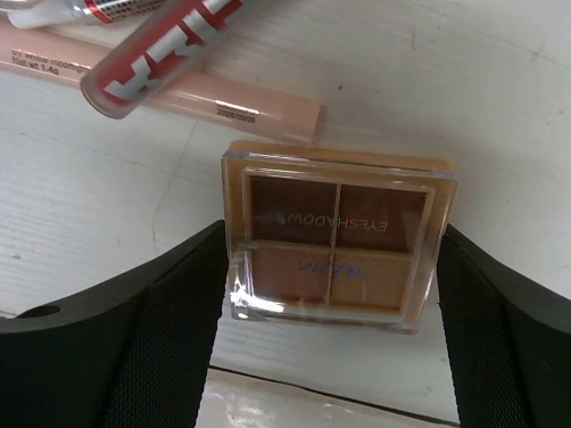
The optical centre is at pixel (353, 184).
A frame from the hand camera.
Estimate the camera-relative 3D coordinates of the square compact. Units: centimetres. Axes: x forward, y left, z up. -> (14.0, 0.5, -1.5)
